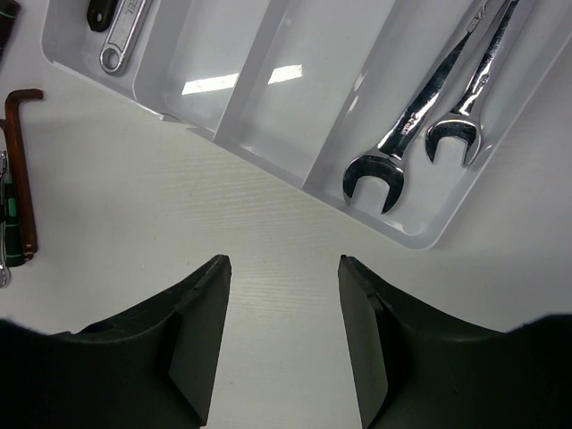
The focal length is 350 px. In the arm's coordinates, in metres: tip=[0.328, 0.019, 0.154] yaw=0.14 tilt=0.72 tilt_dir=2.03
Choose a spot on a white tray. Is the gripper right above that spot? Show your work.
White tray: at (313, 80)
Going straight down, the gripper lands at: (334, 207)
Offset right in the image ≈ -0.017 m
Offset up in the image ≈ 0.100 m
Image right, in the arm's axes = (cos(yaw), sin(yaw)) = (cos(0.14), sin(0.14)) = (0.990, 0.140)
Image up, in the arm's axes = (-sin(yaw), cos(yaw)) = (-0.140, 0.990)
Move = offset right × image right + offset up × image up = -0.017 × (0.990, 0.140) + 0.100 × (-0.140, 0.990) = (-0.031, 0.097) m
New position = tip + move = (0.328, 0.019) + (-0.031, 0.097) = (0.297, 0.116) m
Distance to move = √((-0.031)² + 0.097²) = 0.102 m
Lined up (within 0.02 m)? 0.102 ≥ 0.02, so no
